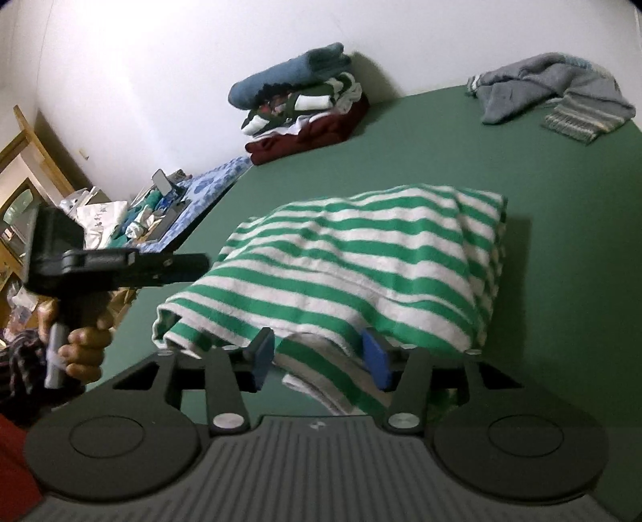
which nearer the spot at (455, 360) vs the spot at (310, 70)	The spot at (455, 360).
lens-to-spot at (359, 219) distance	202 mm.
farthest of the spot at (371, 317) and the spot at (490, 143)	The spot at (490, 143).
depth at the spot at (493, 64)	435 mm.
